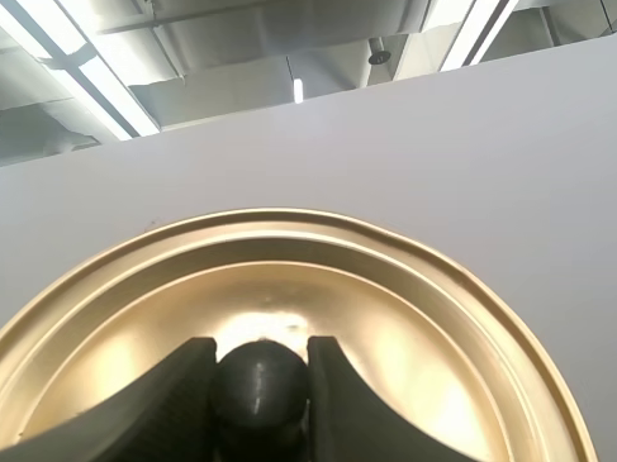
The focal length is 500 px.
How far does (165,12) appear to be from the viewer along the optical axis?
2253 millimetres

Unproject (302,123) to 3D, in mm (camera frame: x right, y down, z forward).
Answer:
(-5, -94, 430)

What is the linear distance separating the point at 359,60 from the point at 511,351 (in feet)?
10.191

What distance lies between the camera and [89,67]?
2.260 m

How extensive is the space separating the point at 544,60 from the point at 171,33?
227.6 cm

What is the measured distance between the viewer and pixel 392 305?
0.161 metres

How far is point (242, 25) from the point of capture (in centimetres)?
242.8

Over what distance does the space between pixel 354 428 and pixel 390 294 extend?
9.1cm

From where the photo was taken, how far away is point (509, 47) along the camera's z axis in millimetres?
3250

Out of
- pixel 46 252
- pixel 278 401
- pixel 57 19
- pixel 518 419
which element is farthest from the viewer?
pixel 57 19

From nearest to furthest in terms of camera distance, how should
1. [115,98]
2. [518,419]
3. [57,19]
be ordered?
[518,419]
[57,19]
[115,98]

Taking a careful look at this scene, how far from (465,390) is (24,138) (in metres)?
3.539

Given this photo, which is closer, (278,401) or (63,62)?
(278,401)

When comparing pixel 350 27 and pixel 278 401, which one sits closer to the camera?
pixel 278 401

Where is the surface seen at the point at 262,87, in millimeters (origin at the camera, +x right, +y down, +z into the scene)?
(-290, -912, 3150)

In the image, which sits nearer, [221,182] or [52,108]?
[221,182]

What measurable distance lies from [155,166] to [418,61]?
2.890 meters

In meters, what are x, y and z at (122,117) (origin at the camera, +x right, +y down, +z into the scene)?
(-1.020, -0.625, 2.710)

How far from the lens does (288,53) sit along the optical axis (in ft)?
8.906

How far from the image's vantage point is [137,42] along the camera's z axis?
241.6 cm

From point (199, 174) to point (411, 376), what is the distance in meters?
0.300

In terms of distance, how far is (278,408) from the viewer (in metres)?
0.105

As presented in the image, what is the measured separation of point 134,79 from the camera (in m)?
2.711
